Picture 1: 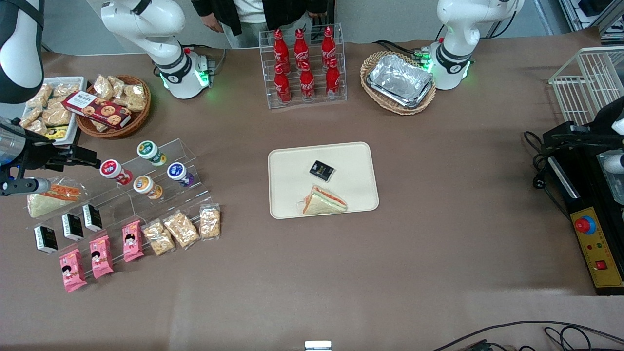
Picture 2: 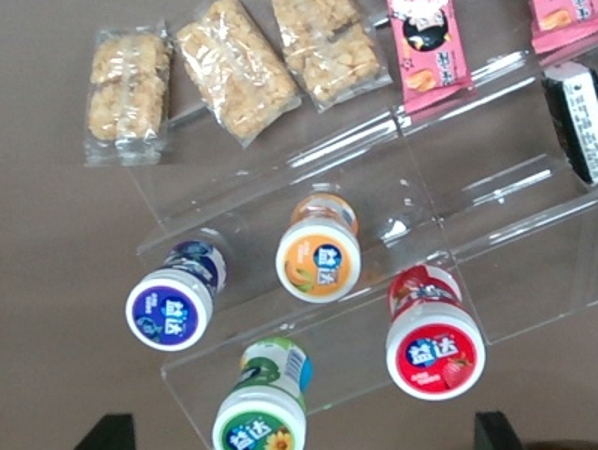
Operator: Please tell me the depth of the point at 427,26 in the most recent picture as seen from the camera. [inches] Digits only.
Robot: 16.5
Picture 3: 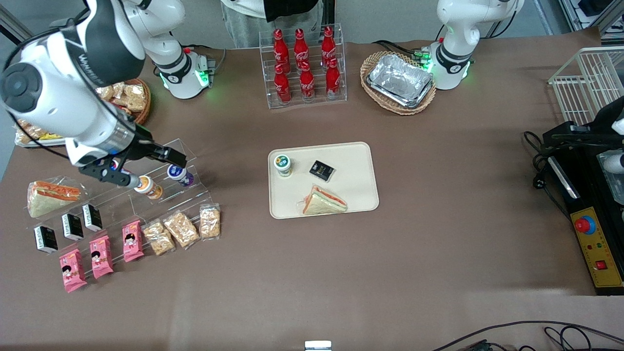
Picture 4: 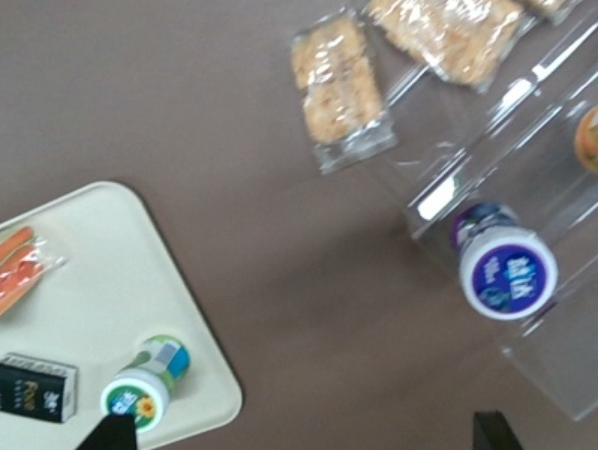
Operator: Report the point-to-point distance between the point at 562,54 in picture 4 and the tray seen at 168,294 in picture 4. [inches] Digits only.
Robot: 16.0
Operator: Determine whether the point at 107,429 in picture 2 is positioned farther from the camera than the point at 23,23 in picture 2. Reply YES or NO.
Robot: NO
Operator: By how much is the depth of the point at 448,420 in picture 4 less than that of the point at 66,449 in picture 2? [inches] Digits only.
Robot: 3.8
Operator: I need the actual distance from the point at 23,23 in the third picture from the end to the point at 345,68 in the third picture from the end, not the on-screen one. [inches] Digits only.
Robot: 11.5
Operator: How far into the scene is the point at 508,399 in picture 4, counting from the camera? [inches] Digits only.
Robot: 21.5
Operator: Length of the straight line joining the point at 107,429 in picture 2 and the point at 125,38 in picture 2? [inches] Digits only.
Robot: 17.0
